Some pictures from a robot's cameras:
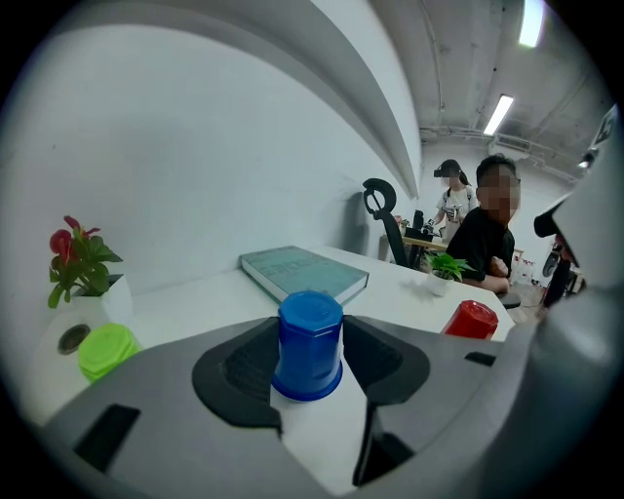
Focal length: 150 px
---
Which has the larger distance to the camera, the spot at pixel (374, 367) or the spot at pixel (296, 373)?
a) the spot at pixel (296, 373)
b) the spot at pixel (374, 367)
a)
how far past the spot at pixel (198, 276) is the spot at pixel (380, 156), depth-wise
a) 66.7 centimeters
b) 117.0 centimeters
a)
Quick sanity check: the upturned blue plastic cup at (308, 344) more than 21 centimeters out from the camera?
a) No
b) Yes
a)
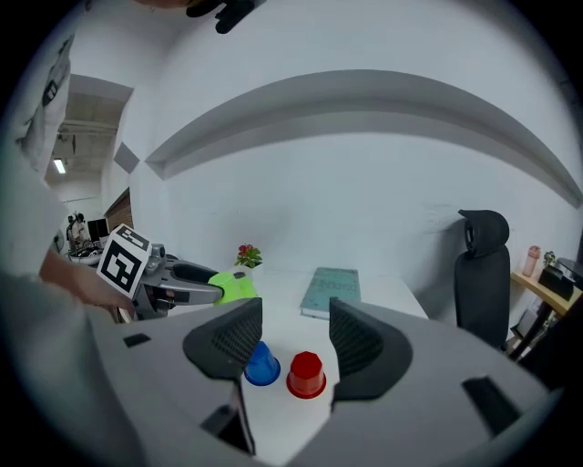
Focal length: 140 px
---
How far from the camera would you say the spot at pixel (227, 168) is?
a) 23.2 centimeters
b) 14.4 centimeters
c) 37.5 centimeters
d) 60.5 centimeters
d)
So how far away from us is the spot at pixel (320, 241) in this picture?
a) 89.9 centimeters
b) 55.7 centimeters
b)
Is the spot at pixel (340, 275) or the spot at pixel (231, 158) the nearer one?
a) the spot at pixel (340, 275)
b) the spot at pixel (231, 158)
a)
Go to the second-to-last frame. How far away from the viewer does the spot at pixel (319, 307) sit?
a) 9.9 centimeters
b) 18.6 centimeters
a)
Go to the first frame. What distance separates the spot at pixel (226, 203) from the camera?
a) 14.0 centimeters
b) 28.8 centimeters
b)
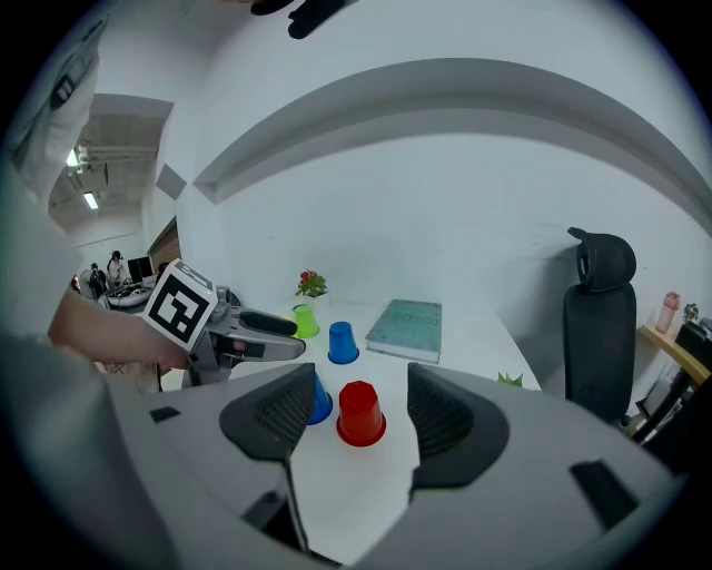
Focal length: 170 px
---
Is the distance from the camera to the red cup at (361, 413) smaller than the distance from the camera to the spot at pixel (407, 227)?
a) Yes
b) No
a)
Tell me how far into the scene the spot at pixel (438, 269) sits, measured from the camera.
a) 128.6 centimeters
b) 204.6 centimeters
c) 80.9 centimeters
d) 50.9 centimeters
d)
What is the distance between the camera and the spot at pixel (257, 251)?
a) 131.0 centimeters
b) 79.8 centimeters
b)
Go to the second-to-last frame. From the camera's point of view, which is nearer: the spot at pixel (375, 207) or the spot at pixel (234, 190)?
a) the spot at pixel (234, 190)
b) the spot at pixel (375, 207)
b)
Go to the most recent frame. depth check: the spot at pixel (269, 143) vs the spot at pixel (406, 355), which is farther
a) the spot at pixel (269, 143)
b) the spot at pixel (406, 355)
a)
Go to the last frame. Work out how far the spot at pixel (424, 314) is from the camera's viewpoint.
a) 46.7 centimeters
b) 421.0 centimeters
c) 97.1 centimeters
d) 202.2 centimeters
a)
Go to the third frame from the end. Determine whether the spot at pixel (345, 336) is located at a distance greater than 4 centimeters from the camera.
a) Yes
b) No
a)
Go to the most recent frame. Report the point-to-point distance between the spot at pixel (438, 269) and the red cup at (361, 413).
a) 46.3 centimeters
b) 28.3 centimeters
a)
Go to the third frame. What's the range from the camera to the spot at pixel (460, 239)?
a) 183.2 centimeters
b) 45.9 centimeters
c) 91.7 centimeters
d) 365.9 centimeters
b)
